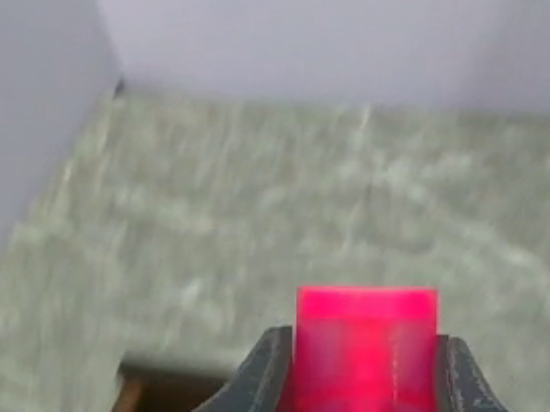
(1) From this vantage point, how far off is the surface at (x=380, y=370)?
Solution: 0.136 metres.
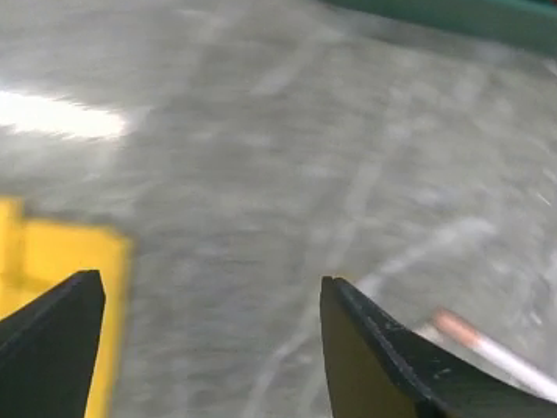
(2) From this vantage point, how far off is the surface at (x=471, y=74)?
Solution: 0.384 metres.
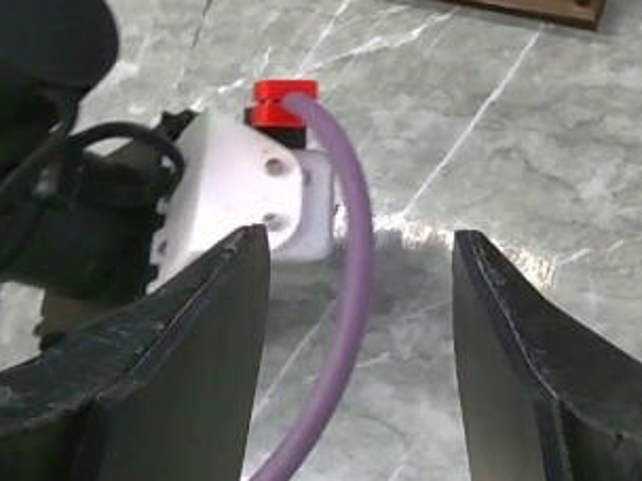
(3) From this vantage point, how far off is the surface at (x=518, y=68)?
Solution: 0.406 metres.
